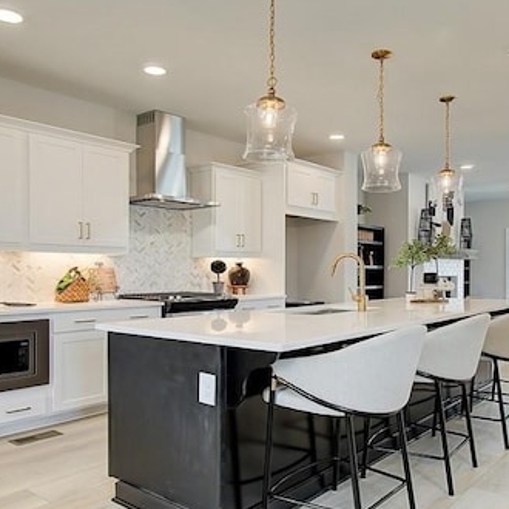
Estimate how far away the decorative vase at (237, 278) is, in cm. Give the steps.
Edge pixels: (239, 262), (239, 294)
True span ≈ 36.7 cm
Span in the image = 294 − 262 = 32 px
Focal length ≈ 540 px
Depth = focal length × true span / span in the image = 540 × 36.7 / 32 = 619.3 cm
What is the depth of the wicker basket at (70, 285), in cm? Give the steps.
Edge pixels: (73, 266), (72, 303)
True span ≈ 29.5 cm
Span in the image = √((73 − 72)² + (303 − 266)²) = 37 px
Depth = focal length × true span / span in the image = 540 × 29.5 / 37 = 430.5 cm
